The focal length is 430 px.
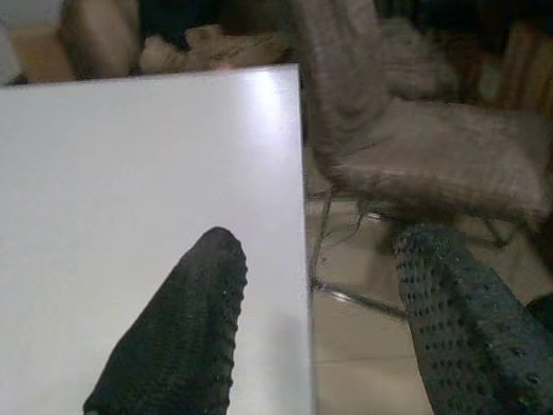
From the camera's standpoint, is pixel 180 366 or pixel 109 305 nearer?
pixel 180 366

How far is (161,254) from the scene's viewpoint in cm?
28.5

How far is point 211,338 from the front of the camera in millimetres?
69

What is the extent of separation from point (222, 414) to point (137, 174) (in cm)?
32.0

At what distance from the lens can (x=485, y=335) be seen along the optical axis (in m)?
0.06

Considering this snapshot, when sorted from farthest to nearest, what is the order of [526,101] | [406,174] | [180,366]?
[526,101] → [406,174] → [180,366]

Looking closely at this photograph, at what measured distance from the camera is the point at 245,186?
34.1cm

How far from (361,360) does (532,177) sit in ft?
1.72

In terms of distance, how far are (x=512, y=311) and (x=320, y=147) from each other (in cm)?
82.7

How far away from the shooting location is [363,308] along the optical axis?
1.09 m

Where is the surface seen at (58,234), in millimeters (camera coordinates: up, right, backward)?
(-19, -156, -313)

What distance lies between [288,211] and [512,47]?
126.1 cm

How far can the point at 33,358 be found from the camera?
22.6 centimetres

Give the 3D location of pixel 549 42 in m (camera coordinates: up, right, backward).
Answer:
(0.419, 0.693, -1.087)

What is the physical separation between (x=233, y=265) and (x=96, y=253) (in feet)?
0.75

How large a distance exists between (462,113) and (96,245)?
934mm

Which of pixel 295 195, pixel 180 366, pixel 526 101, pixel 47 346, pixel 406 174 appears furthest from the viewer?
pixel 526 101

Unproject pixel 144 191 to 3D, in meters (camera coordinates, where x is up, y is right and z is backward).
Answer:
(0.013, -0.105, -0.349)

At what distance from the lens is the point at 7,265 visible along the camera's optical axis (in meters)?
0.29

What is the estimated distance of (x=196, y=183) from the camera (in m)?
0.35

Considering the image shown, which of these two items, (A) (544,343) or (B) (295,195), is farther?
(B) (295,195)

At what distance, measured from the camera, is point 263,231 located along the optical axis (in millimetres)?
294

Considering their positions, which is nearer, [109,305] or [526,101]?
[109,305]
